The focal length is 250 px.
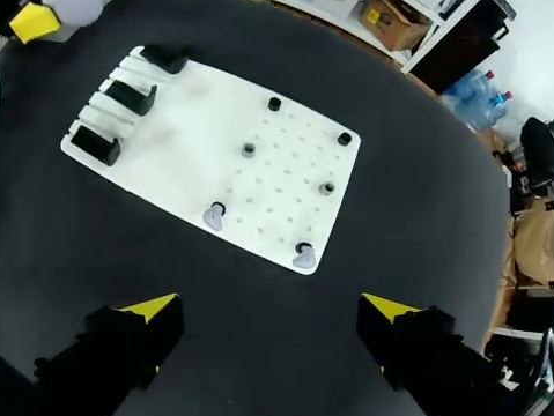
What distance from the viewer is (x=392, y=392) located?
20.6 cm

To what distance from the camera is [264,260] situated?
0.691ft

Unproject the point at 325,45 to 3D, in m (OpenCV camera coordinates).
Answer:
(0.068, -0.230, 0.285)

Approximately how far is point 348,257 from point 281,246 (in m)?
0.069

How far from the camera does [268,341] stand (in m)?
0.197

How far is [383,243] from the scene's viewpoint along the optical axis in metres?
0.238

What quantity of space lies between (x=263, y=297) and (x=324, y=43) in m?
0.333

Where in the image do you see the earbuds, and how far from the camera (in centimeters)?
(214, 216), 17.3 centimeters

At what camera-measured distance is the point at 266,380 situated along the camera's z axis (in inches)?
7.39

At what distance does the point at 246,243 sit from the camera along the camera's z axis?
0.206 meters

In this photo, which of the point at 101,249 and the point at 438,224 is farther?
the point at 438,224

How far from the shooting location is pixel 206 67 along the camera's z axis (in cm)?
23.3

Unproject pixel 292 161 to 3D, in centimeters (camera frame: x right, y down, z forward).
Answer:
(1.4, -4.4, 22.9)

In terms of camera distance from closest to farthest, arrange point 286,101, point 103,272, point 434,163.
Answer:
point 103,272, point 286,101, point 434,163

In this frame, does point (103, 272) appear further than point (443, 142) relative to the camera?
No

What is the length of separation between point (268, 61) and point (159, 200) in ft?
0.669

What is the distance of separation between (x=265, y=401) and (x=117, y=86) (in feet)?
1.127

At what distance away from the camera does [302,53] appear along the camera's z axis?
272mm
